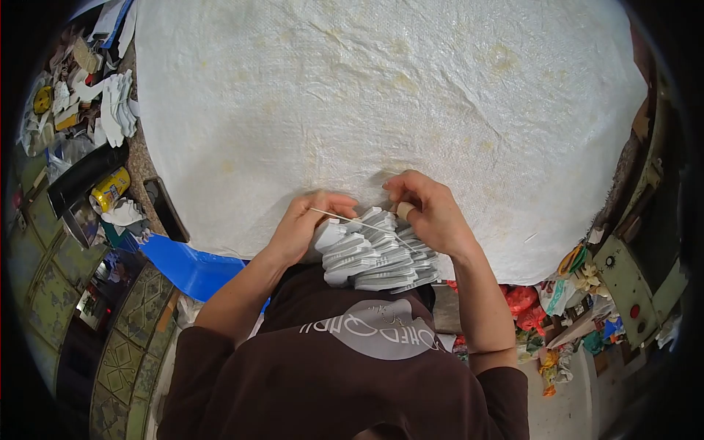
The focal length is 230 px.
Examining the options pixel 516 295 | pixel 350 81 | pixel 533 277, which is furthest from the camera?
pixel 516 295

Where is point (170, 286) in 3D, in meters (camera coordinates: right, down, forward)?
(-2.092, 0.739, 1.895)

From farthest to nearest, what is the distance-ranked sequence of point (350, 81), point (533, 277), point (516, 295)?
point (516, 295)
point (533, 277)
point (350, 81)

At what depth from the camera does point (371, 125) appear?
0.251 m

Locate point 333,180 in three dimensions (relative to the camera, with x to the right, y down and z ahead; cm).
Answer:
(-2.4, -5.7, 30.3)

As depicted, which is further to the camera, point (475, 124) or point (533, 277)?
point (533, 277)

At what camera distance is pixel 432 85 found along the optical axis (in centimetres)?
21.1

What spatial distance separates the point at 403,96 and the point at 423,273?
0.214 meters

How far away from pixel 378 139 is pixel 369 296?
0.197 meters

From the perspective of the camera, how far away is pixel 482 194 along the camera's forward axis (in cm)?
29.3

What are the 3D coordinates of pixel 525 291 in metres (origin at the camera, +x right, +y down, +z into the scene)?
(0.948, 0.377, 0.912)

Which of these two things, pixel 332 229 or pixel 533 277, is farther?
pixel 533 277

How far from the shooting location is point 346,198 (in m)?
0.284

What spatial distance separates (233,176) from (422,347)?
1.106 ft

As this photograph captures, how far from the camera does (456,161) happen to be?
26.6 centimetres

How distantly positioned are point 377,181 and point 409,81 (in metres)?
0.137

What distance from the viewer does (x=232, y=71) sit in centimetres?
20.7

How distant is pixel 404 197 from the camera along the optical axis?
0.956 feet

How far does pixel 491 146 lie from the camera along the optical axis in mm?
244

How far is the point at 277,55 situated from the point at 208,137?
161mm

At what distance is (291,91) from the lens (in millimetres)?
228

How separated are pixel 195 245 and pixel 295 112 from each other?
1.255ft
